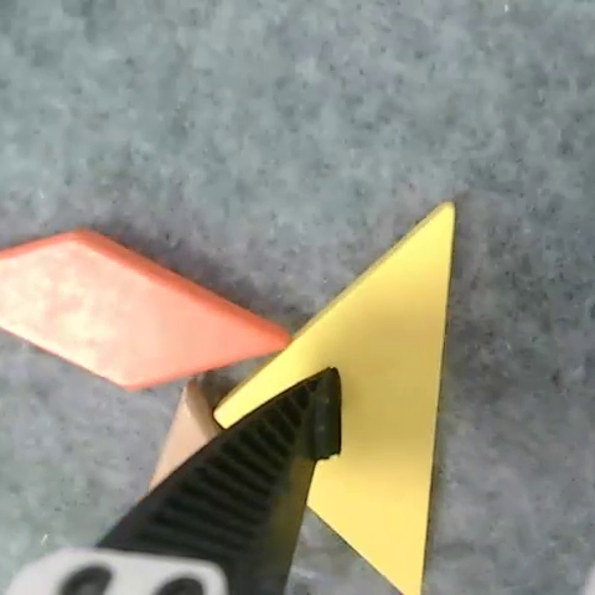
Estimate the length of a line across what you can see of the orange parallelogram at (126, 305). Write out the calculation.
Real span ≈ 2.8 cm
Edge pixels: (94, 373), (148, 259)
Span in the image = √((148 − 94)² + (373 − 259)²) = 126 px
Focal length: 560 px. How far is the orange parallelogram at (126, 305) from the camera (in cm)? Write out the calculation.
Distance from the camera = focal length × real span ÷ span in the image = 560 × 2.8 ÷ 126 = 12.4 cm
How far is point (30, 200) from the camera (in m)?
0.121
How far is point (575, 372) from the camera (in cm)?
13.6
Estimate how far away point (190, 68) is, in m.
0.118
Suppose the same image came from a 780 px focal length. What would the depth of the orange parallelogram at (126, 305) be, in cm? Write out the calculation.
Distance from the camera = focal length × real span ÷ span in the image = 780 × 2.8 ÷ 126 = 17.3 cm
